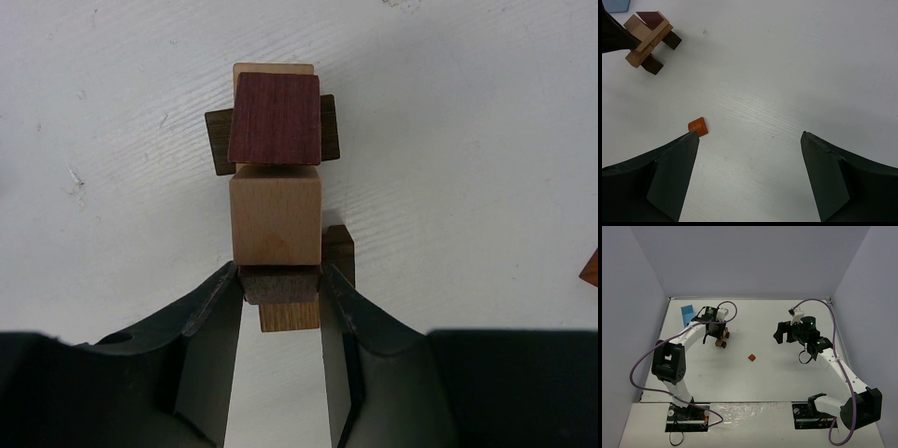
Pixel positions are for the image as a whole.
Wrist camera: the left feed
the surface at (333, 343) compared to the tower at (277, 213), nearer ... the surface at (333, 343)
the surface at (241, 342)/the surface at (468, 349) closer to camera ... the surface at (468, 349)
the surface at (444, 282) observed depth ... 227 mm
